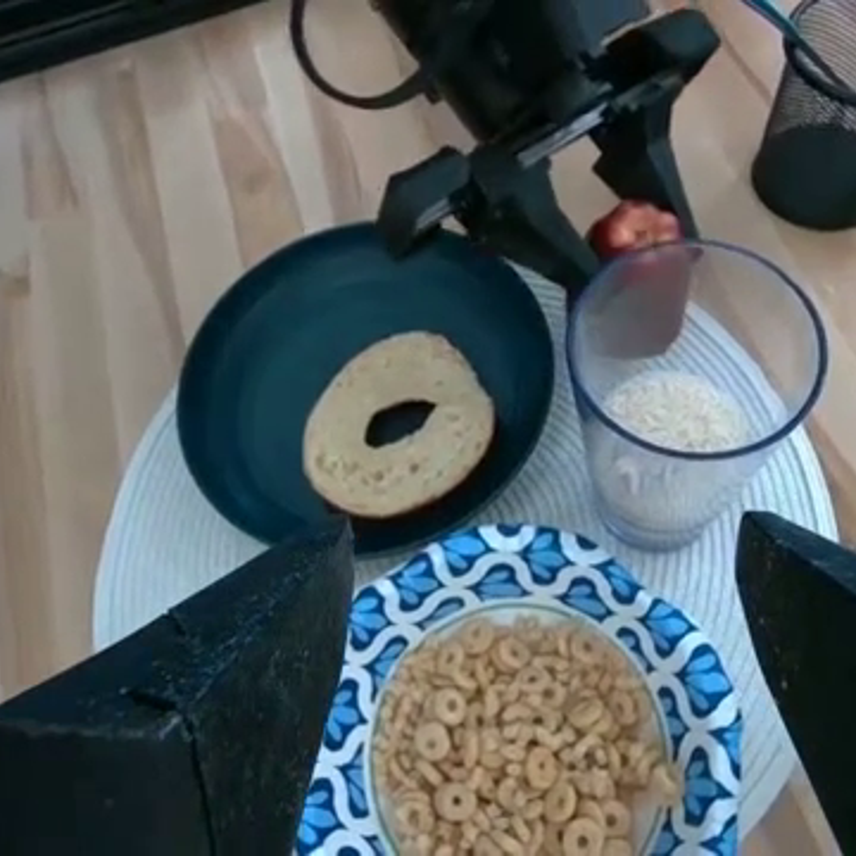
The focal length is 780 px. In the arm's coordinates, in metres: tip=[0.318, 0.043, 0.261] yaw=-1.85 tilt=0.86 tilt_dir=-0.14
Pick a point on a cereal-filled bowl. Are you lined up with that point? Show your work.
Cereal-filled bowl: at (533, 726)
Going straight down, the gripper lands at: (616, 750)
Error right in the image ≈ -0.035 m
Error up in the image ≈ 0.010 m
Image right, in the arm's axes = (cos(yaw), sin(yaw)) = (cos(-1.85), sin(-1.85)) = (-0.276, -0.961)
Image up, in the arm's axes = (-sin(yaw), cos(yaw)) = (0.961, -0.276)
Move = error right × image right + error up × image up = -0.035 × (-0.276, -0.961) + 0.010 × (0.961, -0.276) = (0.019, 0.031) m
Target = tip + move = (0.318, 0.043) + (0.019, 0.031) = (0.337, 0.074) m
Distance to move = √(0.019² + 0.031²) = 0.036 m
Lined up (within 0.02 m)? 0.036 ≥ 0.02, so no
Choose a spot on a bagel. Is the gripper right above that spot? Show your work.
Bagel: at (386, 479)
Going straight down, the gripper lands at: (616, 750)
Error right in the image ≈ -0.104 m
Error up in the image ≈ 0.122 m
Image right, in the arm's axes = (cos(yaw), sin(yaw)) = (cos(-1.85), sin(-1.85)) = (-0.276, -0.961)
Image up, in the arm's axes = (-sin(yaw), cos(yaw)) = (0.961, -0.276)
Move = error right × image right + error up × image up = -0.104 × (-0.276, -0.961) + 0.122 × (0.961, -0.276) = (0.146, 0.066) m
Target = tip + move = (0.318, 0.043) + (0.146, 0.066) = (0.464, 0.109) m
Distance to move = √(0.146² + 0.066²) = 0.160 m
Lined up (within 0.02 m)? 0.160 ≥ 0.02, so no
